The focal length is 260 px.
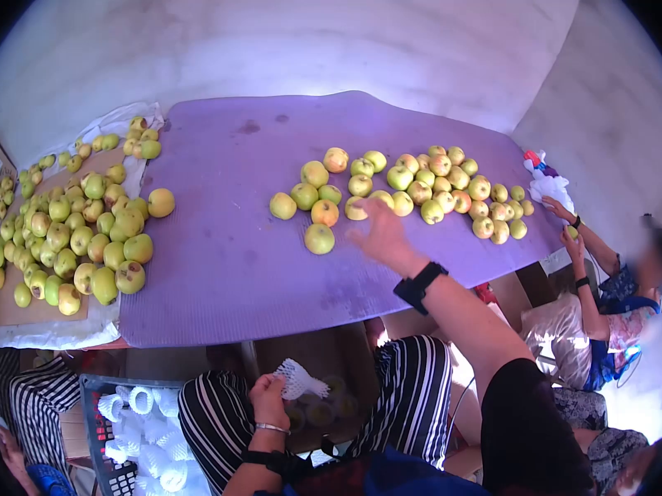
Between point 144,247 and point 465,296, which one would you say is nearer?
point 465,296

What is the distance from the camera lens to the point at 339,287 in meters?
0.463

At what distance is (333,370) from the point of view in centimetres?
71.0

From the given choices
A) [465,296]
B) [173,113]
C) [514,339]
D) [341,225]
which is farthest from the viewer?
[173,113]

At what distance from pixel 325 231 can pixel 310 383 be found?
11.44 inches

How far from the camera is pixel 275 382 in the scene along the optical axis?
1.217ft

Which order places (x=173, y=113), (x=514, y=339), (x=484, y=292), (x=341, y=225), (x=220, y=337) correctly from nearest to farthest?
1. (x=514, y=339)
2. (x=220, y=337)
3. (x=341, y=225)
4. (x=173, y=113)
5. (x=484, y=292)

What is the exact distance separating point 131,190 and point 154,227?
167mm

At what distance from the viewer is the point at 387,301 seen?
1.523 ft

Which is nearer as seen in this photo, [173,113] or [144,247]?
[144,247]

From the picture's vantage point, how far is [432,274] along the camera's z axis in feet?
1.047

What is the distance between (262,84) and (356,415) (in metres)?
1.139

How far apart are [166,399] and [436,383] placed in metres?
0.568

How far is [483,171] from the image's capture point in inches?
31.31

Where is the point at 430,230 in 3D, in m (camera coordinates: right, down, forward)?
(0.244, -0.044, 0.590)

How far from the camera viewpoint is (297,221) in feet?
1.715

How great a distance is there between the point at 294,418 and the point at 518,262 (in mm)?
822

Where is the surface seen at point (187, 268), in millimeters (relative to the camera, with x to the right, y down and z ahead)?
(-269, 37, 423)

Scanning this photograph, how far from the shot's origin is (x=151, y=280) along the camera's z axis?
0.394 metres

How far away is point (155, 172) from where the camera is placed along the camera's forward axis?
53.4cm

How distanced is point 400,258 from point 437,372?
0.745ft

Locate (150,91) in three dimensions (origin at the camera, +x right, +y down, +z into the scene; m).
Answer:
(-0.602, -0.533, 0.571)

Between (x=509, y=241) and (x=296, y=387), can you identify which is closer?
(x=296, y=387)
